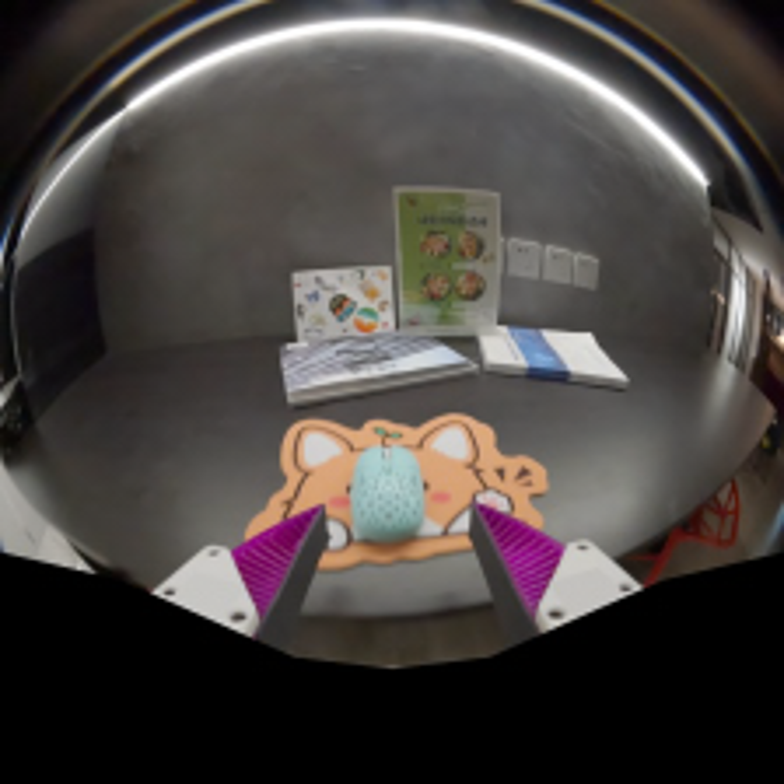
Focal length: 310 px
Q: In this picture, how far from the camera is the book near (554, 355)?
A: Approx. 530 millimetres.
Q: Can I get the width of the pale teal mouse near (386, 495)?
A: Approx. 54 millimetres.
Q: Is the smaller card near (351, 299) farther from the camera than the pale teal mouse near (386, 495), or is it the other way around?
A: The smaller card.
